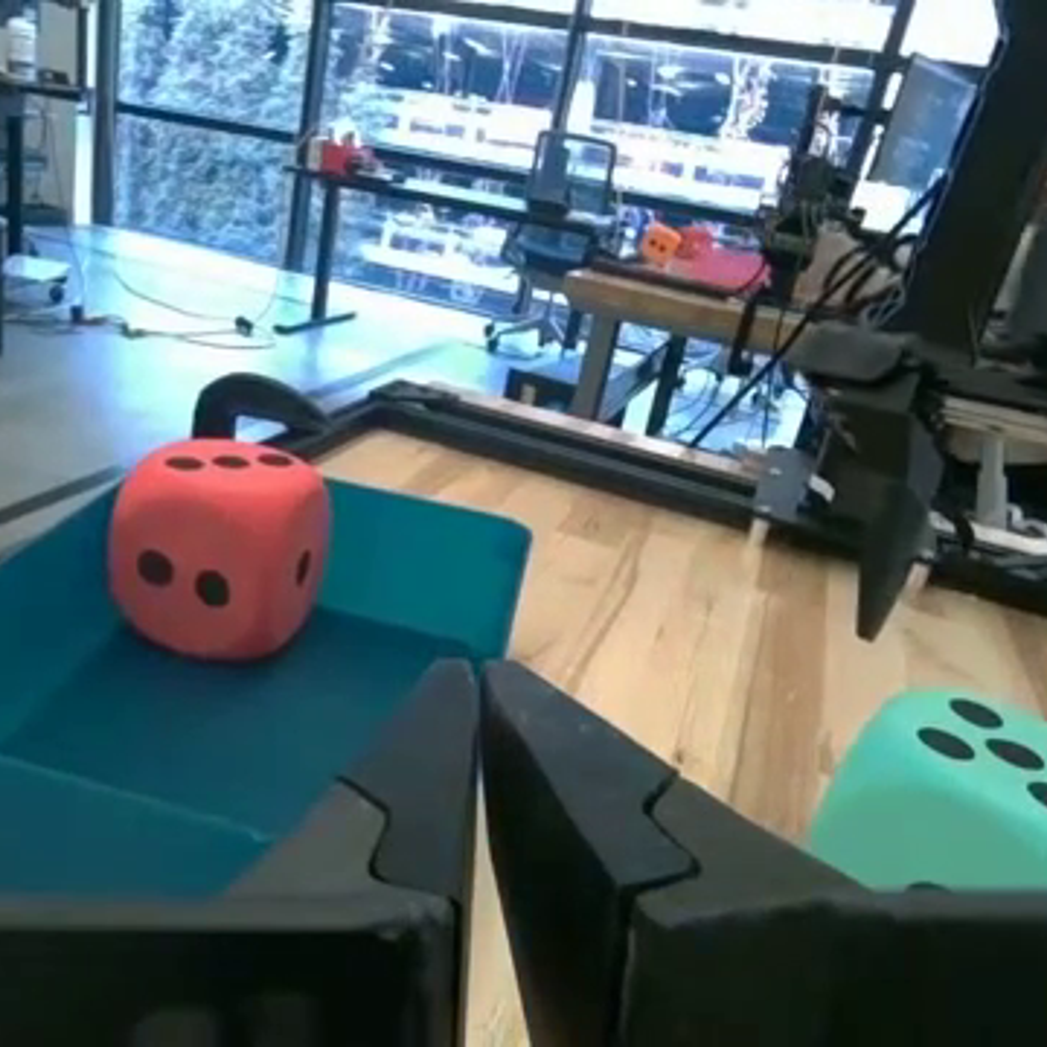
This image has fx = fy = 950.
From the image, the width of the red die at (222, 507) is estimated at four inches.
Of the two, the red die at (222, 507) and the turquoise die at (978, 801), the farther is the red die.
